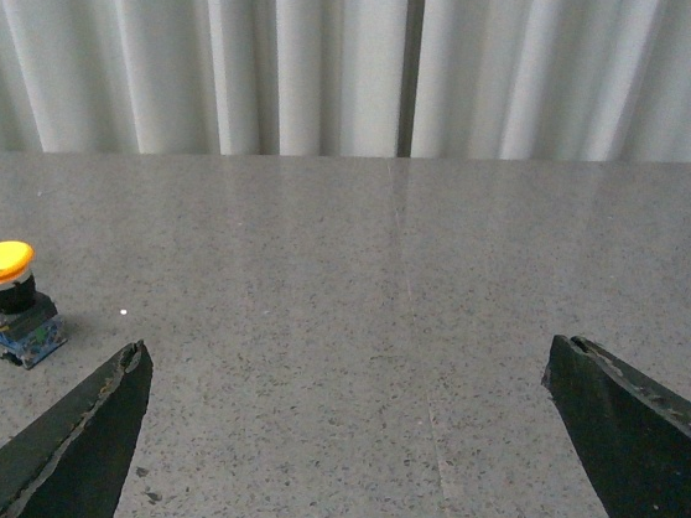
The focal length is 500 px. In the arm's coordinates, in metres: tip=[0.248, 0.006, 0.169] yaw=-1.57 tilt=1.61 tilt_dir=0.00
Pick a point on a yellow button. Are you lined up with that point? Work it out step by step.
Yellow button: pixel (1, 262)
Spot straight below the gripper: below the image
Error right in the image ≈ -0.187 m
Error up in the image ≈ 0.178 m
Image right, in the arm's axes = (cos(yaw), sin(yaw)) = (cos(-1.57), sin(-1.57)) = (0.001, -1.000)
Image up, in the arm's axes = (-sin(yaw), cos(yaw)) = (1.000, 0.001)
Move = error right · image right + error up · image up = -0.187 · (0.001, -1.000) + 0.178 · (1.000, 0.001) = (0.178, 0.187) m
Goal = tip + move = (0.248, 0.006) + (0.178, 0.187) = (0.426, 0.193) m
Distance to move = √(0.178² + 0.187²) = 0.258 m
Lined up (within 0.02 m)? 0.258 ≥ 0.02, so no
